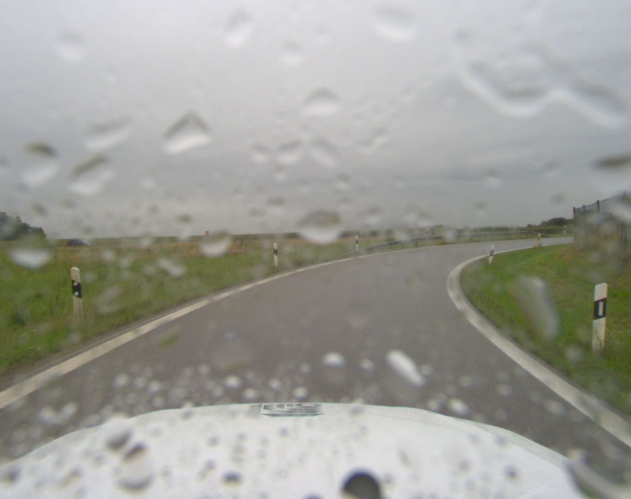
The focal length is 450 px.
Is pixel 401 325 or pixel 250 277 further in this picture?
pixel 250 277

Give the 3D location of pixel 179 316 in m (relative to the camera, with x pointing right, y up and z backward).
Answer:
(-2.42, -1.17, -7.77)

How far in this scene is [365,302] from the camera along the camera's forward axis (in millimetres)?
9799

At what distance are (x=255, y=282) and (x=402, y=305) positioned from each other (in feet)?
15.6

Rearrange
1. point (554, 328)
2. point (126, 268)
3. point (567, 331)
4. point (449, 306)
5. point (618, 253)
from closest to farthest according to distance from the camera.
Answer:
point (567, 331) → point (554, 328) → point (449, 306) → point (618, 253) → point (126, 268)

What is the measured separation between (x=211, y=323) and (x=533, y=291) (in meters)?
9.12

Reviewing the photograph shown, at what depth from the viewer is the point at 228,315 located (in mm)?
7910

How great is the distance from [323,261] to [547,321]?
13.0m

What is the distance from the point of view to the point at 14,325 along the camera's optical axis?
7.06m

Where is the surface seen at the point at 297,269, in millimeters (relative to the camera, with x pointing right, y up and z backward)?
(-739, -726, -16578)

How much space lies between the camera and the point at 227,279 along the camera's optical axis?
1299 cm

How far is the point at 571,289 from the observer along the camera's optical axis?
11.9 meters

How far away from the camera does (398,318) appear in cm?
815

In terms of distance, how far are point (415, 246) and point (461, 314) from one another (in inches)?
903

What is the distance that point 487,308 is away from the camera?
9.27 metres

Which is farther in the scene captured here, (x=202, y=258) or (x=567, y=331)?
(x=202, y=258)

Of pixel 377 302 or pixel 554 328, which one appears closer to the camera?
pixel 554 328

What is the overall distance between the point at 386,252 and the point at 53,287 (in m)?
18.4

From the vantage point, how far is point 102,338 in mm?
6347

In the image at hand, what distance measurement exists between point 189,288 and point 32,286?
3.87 meters

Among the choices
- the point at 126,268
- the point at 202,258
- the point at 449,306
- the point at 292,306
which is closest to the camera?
the point at 292,306

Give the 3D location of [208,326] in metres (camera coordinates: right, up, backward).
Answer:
(-1.74, -1.20, -7.10)

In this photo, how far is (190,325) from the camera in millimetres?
7178
